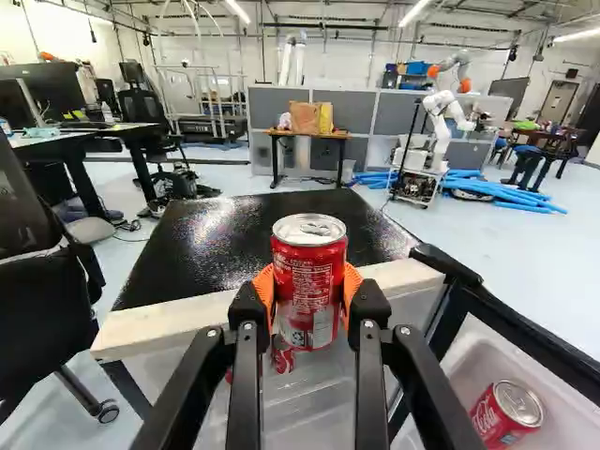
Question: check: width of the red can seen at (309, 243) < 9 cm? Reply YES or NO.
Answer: YES

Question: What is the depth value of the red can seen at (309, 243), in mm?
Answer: 144 mm from the camera.

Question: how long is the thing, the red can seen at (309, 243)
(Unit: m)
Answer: 0.107 m, roughly.

